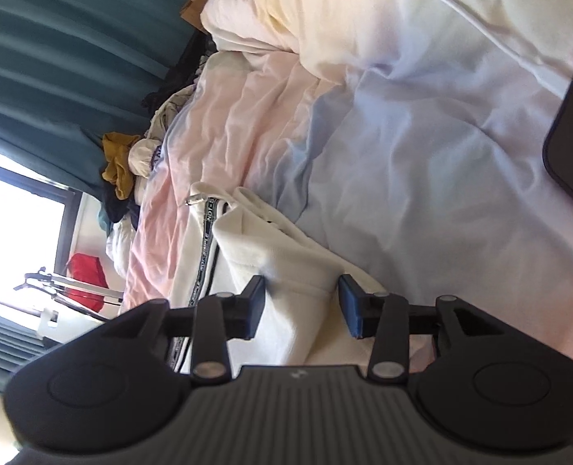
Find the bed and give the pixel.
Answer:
(397, 153)

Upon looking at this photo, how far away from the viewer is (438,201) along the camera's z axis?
0.469ft

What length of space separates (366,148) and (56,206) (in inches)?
73.23

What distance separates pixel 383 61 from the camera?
0.184 metres

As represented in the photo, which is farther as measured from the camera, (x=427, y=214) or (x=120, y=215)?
(x=120, y=215)

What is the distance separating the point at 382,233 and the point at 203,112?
0.359 metres

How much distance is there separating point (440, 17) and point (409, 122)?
2.58 inches

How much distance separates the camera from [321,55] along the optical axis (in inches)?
8.75

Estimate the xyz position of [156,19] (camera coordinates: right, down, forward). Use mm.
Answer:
(-683, -1068, 1175)

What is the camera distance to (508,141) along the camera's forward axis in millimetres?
115

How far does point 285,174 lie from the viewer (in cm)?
26.5

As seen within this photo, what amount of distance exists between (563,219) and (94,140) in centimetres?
160.1

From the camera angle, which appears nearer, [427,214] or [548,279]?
[548,279]

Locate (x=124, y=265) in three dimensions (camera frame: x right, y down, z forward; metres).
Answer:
(-0.647, 0.141, 1.096)

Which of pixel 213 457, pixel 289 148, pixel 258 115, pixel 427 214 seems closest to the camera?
pixel 213 457

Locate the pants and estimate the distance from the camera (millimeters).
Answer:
[291,271], 138 millimeters

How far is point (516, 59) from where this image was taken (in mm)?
90

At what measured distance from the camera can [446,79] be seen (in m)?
0.147

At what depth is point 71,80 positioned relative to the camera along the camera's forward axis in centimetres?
108.6
